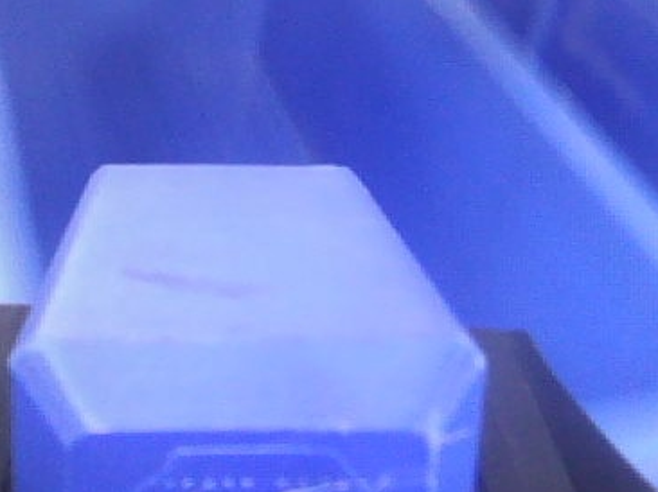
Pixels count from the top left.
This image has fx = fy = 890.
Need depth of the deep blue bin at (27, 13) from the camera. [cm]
58.2 centimeters.
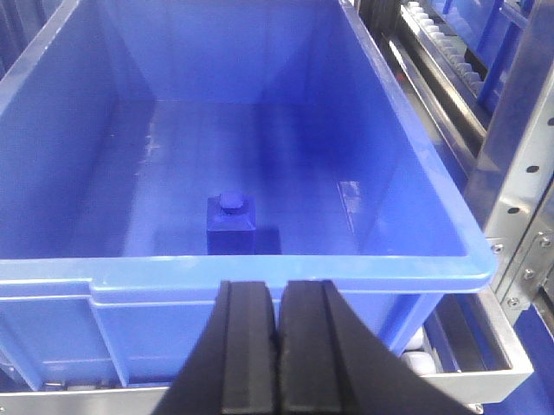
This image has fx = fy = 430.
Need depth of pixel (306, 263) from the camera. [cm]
25.1 centimeters.
